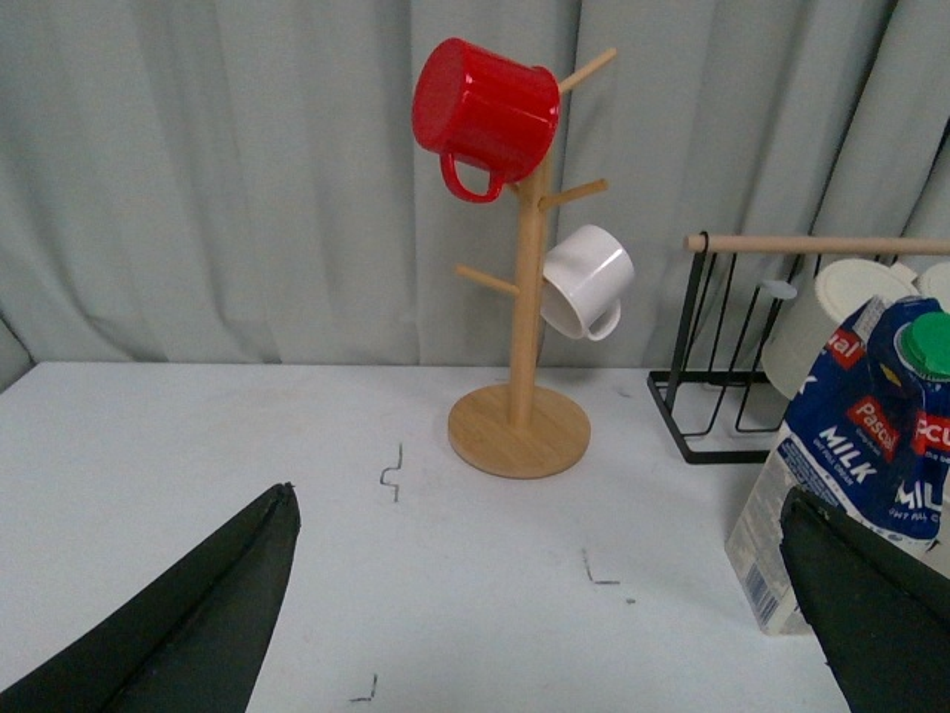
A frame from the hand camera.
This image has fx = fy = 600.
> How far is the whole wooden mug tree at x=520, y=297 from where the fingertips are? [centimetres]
35.8
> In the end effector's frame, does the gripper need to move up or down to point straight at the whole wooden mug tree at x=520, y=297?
down
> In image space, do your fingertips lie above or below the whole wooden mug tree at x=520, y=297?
below
